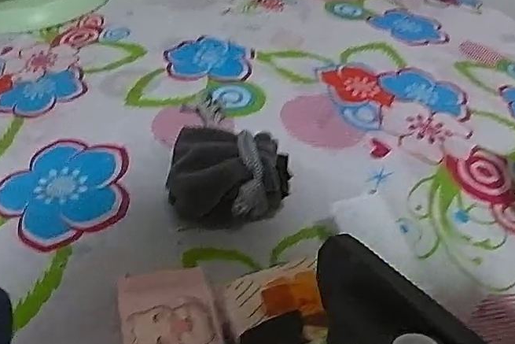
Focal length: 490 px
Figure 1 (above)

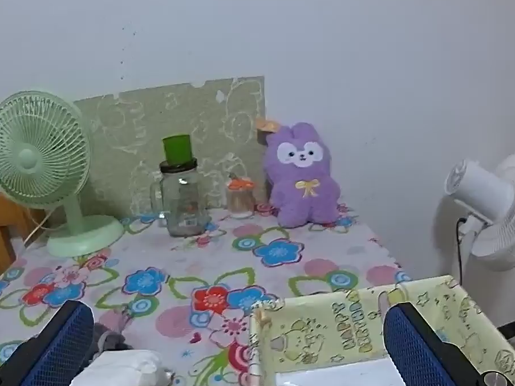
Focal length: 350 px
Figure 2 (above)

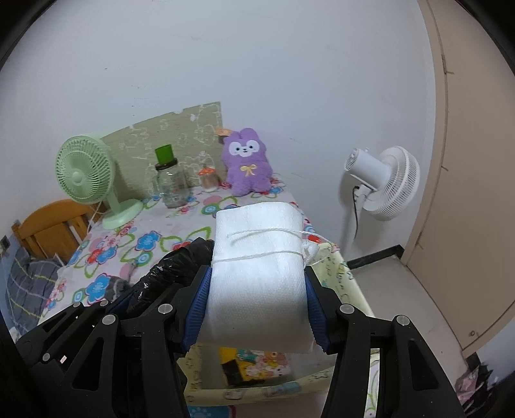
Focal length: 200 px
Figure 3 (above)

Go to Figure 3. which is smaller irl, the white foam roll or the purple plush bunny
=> white foam roll
